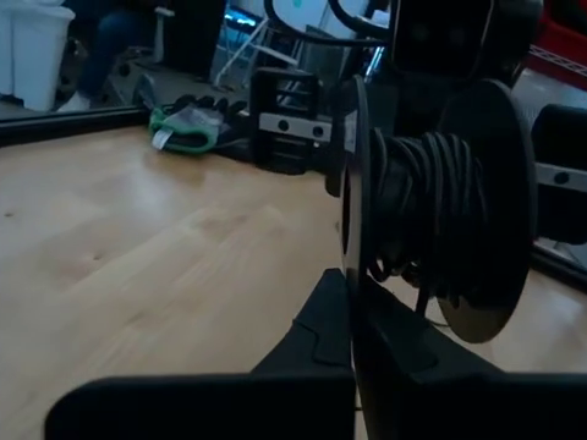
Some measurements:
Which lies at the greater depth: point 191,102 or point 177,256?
Point 191,102.
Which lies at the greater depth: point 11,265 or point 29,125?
Point 29,125.
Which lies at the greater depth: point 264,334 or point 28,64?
Point 28,64.
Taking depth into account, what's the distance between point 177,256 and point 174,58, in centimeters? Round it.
~383cm.
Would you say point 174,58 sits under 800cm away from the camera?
Yes.
